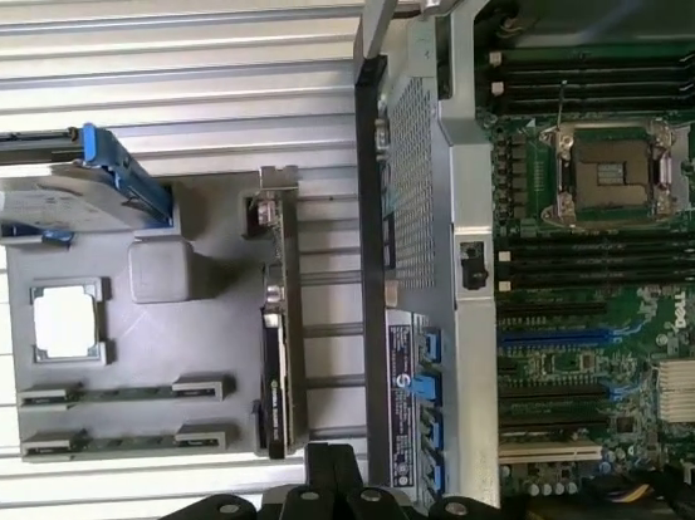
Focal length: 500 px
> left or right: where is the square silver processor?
Left
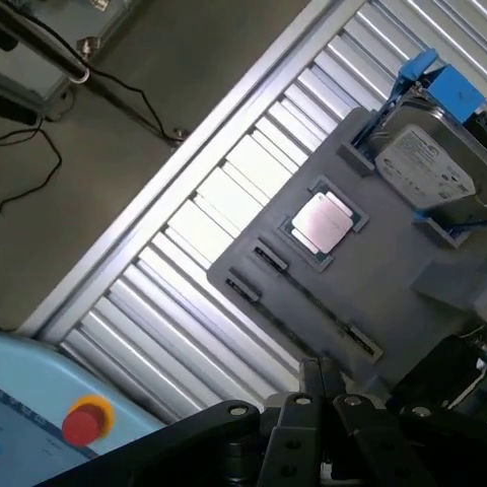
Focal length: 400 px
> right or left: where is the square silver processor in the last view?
Right
